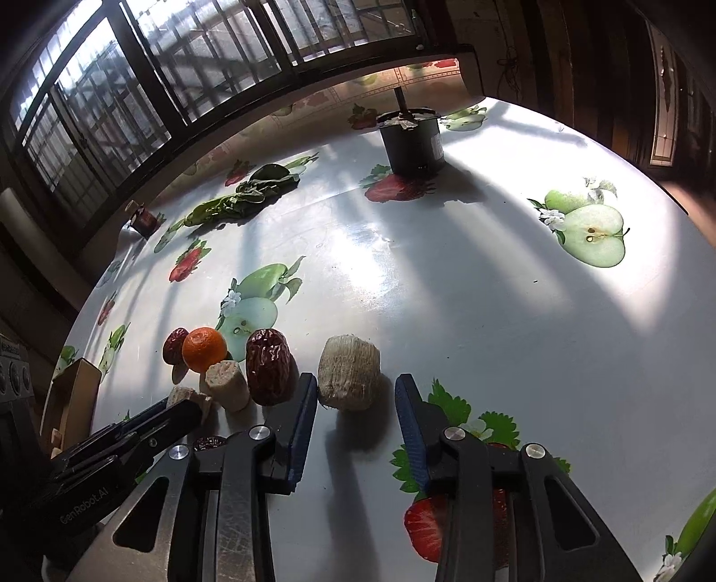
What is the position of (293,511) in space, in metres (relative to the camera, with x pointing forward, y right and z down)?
(0.104, -0.029, 0.097)

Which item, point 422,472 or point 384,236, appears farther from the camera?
point 384,236

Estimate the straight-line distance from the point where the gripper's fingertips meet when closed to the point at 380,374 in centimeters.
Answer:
1.4

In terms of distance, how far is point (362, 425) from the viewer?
0.122 metres

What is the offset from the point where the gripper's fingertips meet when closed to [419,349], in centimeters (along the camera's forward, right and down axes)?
(0.6, 3.2, -1.6)

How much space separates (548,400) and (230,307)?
222 millimetres

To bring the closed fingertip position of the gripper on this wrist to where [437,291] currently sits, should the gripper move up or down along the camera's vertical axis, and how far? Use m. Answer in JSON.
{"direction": "up", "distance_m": 0.047}

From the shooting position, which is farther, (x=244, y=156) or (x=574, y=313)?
(x=244, y=156)

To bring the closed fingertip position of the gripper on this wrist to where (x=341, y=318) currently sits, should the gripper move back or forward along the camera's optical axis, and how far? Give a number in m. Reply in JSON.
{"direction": "forward", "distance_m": 0.036}

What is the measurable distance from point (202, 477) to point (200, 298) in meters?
0.209

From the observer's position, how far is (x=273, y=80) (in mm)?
841

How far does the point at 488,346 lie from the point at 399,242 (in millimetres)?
98

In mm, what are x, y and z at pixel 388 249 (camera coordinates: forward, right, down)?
(188, 24, -42)

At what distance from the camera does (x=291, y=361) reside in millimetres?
157

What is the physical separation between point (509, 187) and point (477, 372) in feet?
0.546

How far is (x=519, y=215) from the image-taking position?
16.7 centimetres

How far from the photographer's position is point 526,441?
91 millimetres

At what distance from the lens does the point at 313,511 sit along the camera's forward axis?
10.2 cm

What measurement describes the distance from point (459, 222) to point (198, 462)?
0.662 feet

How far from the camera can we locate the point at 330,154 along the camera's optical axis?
13.61 inches

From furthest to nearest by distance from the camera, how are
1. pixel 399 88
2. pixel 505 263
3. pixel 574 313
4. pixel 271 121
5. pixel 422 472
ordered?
pixel 271 121, pixel 399 88, pixel 505 263, pixel 574 313, pixel 422 472

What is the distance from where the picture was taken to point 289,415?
0.292ft

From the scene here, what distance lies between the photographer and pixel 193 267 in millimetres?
281

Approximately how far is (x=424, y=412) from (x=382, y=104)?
50.0 centimetres

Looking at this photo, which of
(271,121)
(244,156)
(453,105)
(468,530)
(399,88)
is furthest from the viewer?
(244,156)

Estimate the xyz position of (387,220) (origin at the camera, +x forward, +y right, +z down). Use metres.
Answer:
(0.209, 0.027, -0.071)

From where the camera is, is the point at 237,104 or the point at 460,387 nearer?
the point at 460,387
